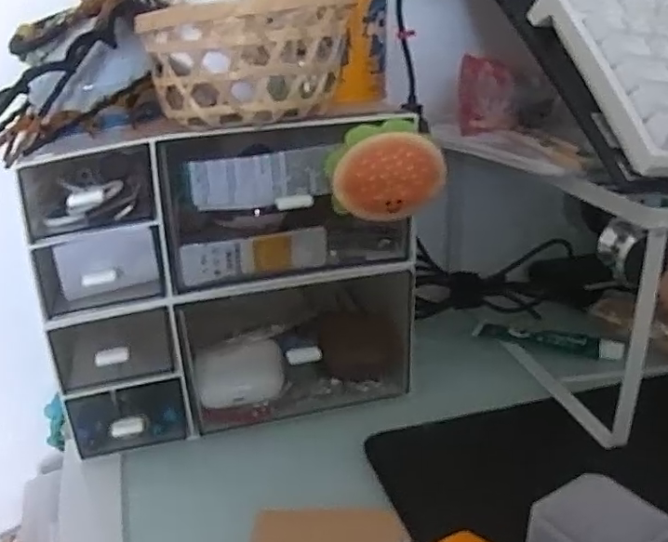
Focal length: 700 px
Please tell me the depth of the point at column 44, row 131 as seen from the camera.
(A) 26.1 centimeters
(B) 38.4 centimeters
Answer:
(B)
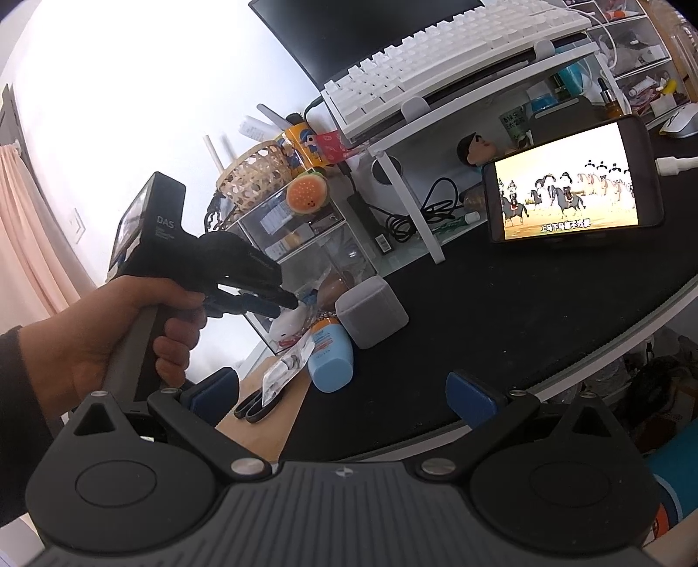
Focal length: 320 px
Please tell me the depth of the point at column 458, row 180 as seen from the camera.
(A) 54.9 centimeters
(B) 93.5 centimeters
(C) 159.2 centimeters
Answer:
(A)
